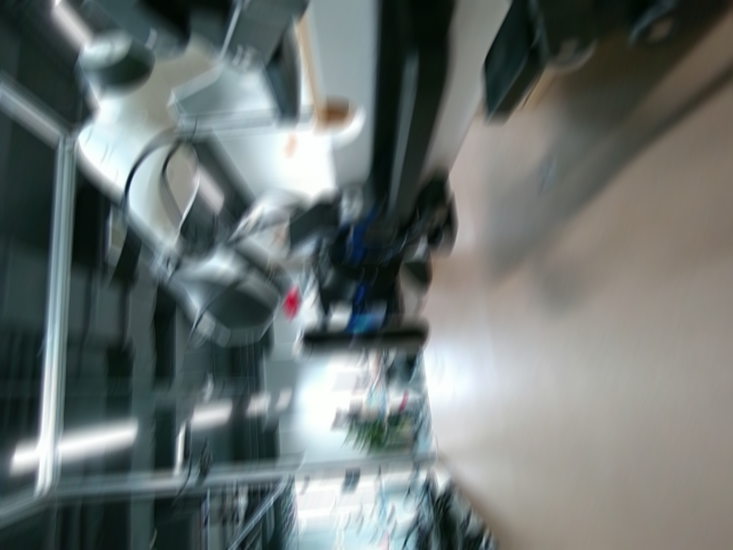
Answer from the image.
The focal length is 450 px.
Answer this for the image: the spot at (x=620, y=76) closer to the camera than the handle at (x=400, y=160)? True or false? False.
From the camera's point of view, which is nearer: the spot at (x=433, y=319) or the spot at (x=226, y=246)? The spot at (x=226, y=246).
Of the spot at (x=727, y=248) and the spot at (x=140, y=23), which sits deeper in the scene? The spot at (x=727, y=248).
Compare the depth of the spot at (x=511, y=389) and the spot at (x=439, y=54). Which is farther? The spot at (x=511, y=389).
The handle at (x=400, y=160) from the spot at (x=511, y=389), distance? About 43.4 cm.
